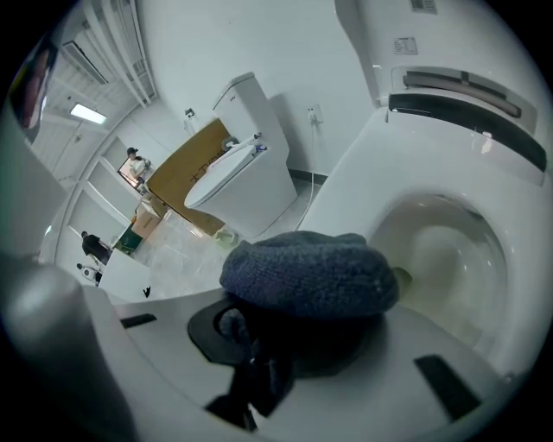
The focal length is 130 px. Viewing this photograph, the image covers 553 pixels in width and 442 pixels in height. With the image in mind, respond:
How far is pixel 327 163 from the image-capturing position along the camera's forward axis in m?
0.64

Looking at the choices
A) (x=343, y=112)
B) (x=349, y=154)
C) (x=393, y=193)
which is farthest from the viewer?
(x=343, y=112)

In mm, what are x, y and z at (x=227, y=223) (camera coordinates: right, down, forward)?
(-294, 33, 683)

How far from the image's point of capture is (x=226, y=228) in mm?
921

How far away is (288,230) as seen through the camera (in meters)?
0.74

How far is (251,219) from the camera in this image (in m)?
0.69

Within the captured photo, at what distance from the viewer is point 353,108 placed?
33.3 cm

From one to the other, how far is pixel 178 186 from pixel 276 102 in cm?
76.5

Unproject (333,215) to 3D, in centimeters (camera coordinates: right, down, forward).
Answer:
(5.8, -0.2, 13.9)

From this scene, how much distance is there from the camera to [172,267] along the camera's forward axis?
0.99 metres

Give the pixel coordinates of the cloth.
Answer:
(307, 273)

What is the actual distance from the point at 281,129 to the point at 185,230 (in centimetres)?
143.7

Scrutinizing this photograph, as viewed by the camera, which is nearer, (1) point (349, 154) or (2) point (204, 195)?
(1) point (349, 154)

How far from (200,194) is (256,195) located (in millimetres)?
260

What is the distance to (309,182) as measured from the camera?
0.86 metres

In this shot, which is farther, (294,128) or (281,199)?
(281,199)

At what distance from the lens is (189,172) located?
715mm

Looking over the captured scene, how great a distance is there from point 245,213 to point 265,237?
208 millimetres
